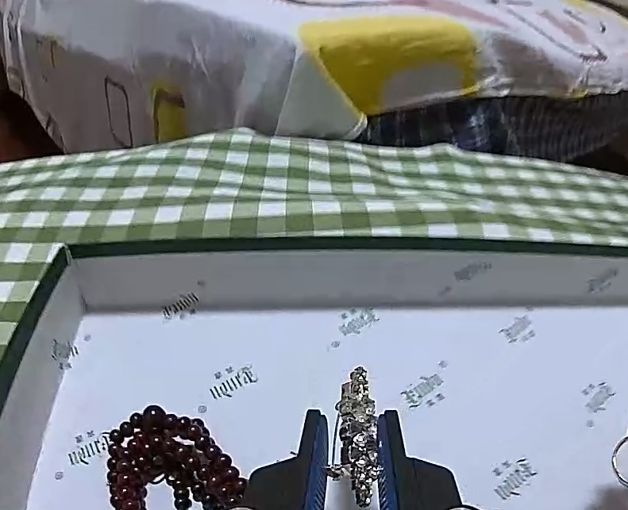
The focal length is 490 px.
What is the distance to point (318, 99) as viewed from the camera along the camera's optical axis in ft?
1.258

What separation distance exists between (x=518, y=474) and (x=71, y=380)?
0.175 m

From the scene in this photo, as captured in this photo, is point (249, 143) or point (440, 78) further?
point (440, 78)

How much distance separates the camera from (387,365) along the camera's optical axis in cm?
18.8

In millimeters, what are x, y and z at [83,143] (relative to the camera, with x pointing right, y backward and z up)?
(-465, -896, 232)

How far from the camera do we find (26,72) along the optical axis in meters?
1.210

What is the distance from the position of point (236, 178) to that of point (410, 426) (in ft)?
0.673

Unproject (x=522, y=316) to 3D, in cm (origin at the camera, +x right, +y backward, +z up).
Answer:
(9.6, -21.1, -2.7)

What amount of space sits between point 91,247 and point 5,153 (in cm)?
173.1

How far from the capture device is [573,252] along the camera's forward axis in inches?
8.05

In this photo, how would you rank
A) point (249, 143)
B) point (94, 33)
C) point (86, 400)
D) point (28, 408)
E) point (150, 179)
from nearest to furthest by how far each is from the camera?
point (28, 408)
point (86, 400)
point (150, 179)
point (249, 143)
point (94, 33)

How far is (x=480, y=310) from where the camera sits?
0.699 ft

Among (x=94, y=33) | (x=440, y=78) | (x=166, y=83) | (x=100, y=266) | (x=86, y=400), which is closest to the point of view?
(x=86, y=400)

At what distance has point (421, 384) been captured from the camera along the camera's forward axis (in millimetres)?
180

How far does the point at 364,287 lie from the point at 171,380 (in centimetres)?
8.9

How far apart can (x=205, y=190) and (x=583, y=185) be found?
30.7cm

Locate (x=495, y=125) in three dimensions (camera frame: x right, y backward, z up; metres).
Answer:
(0.209, -0.535, 0.156)

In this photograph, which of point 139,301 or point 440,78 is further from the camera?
point 440,78

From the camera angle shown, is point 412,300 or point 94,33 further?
point 94,33

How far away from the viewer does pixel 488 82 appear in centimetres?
50.1

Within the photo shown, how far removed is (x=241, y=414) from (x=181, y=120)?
44.3cm

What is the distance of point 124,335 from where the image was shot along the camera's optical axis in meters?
0.196

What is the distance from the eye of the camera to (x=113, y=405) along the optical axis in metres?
0.168
